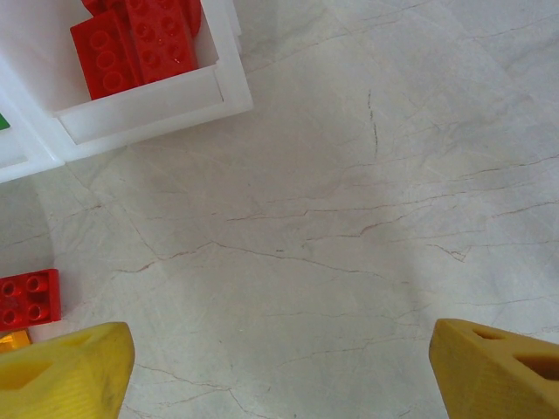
How far from the camera would you say the spot at x=381, y=215 is, in millimeters? Leave out the unit.

202

Report the depth value at the containers located at x=148, y=109. [millimeters] Leave out the unit.

190

Range to the spot at x=362, y=266, in millimeters? Leave out the unit.

199

Tell me if the spot at x=478, y=168 is beyond 100 millimetres from the camera. Return a boolean.

True

Which one is farther, camera-wise: the spot at x=185, y=246 or the spot at x=196, y=72?

spot at x=185, y=246

I'd like to know the distance between the spot at x=114, y=95 and the containers located at x=148, y=109. [millimeters] Leave out the unit.

19

What's the z-distance of the spot at x=295, y=396 from the camera, in millimeters? Leave out the unit.

192

